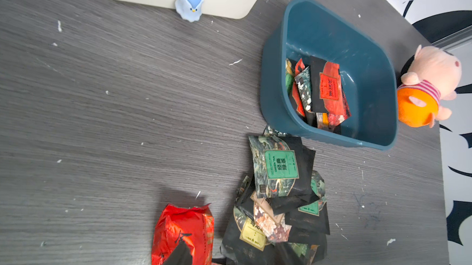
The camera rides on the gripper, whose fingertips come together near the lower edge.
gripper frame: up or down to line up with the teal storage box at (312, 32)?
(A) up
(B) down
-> (A) up
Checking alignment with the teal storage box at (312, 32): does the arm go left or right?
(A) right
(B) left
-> (A) right
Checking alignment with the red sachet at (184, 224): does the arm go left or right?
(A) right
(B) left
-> (B) left
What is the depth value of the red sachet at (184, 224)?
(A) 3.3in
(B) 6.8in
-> (B) 6.8in
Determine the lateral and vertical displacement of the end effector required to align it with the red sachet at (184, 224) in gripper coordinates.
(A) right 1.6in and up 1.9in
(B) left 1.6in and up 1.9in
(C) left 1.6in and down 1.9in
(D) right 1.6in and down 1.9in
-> (C) left 1.6in and down 1.9in
